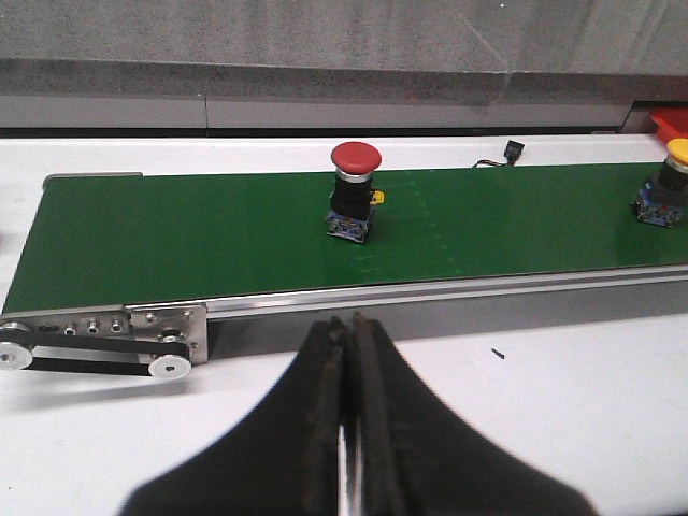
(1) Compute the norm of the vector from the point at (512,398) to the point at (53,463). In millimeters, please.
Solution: 327
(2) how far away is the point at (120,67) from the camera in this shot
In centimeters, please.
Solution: 56.9
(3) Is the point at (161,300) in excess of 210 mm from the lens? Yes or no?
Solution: yes
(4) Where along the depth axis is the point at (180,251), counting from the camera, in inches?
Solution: 15.8
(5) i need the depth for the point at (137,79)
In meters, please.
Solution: 0.581
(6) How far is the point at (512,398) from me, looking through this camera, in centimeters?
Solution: 41.5
